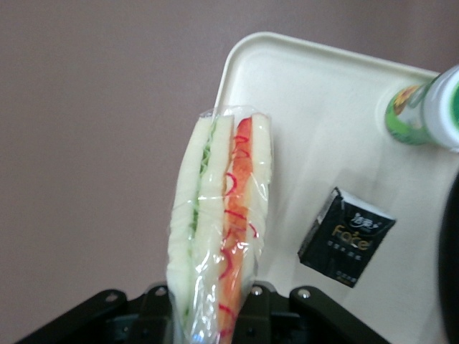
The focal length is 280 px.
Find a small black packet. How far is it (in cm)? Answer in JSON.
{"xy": [346, 236], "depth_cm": 23.0}
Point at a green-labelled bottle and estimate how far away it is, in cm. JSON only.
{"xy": [422, 113], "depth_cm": 18.0}
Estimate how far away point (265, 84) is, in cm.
24.9
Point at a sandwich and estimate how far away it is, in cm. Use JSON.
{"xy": [219, 229], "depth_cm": 12.4}
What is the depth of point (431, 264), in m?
0.253
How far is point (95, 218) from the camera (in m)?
0.294
